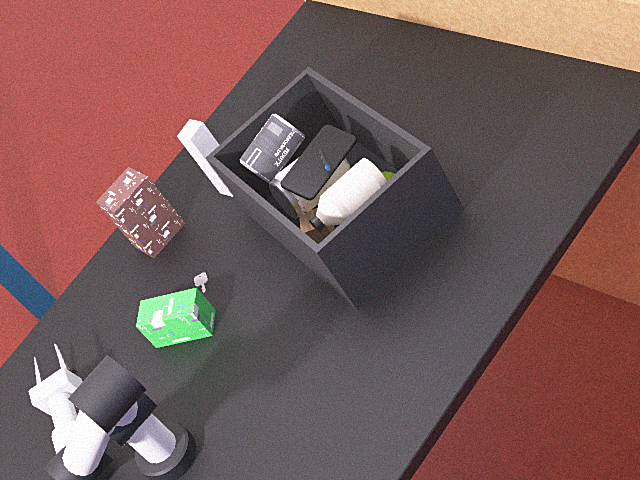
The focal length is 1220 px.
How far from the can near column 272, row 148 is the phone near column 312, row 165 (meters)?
0.08
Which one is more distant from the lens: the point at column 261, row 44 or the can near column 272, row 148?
point at column 261, row 44
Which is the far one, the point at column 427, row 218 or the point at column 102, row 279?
point at column 102, row 279
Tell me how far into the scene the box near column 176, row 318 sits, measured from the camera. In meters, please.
2.17
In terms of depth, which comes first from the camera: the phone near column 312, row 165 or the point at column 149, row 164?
phone near column 312, row 165
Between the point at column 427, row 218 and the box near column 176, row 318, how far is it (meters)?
0.48
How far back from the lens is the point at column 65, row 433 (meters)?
2.09
